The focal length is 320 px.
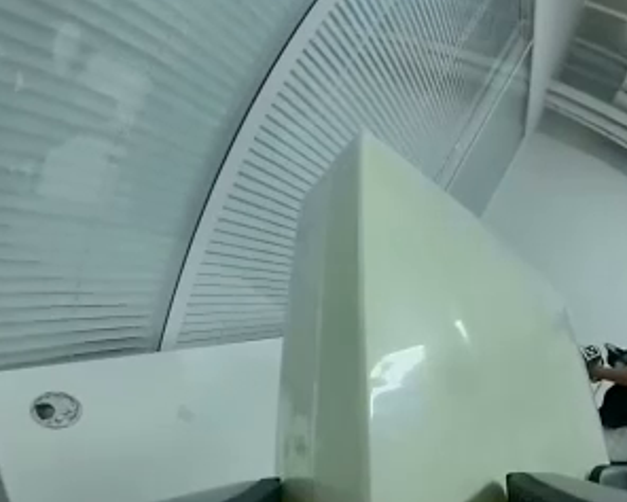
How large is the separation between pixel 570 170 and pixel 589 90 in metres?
0.696

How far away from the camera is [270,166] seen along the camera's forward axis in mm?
626

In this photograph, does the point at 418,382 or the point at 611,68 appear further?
the point at 611,68

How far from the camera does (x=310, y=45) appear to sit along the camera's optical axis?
546 mm

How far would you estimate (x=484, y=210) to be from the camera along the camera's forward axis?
231.4 cm

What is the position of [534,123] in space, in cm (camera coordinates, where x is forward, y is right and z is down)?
(220.0, 171.9, -113.6)

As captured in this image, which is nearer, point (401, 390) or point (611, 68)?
point (401, 390)

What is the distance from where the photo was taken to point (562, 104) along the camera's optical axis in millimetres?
1921

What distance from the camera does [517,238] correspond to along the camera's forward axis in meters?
2.195

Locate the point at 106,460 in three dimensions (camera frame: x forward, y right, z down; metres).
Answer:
(0.304, -0.256, 0.225)

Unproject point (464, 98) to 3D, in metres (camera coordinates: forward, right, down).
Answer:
(1.105, 0.539, -0.605)

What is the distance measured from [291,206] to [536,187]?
2.362 metres

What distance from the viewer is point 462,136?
1.256 meters

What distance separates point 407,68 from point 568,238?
2.145 meters

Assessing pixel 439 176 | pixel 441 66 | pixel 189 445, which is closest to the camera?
pixel 189 445

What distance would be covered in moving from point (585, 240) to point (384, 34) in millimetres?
2349

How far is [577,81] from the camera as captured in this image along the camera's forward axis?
196.1cm

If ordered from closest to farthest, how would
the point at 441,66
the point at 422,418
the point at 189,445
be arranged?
the point at 422,418 → the point at 189,445 → the point at 441,66

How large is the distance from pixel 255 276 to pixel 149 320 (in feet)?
0.827

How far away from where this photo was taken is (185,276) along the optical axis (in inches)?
22.67

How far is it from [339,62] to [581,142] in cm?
262.6

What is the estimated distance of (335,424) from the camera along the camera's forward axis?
3.70 inches

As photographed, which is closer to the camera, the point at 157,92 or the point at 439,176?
the point at 157,92
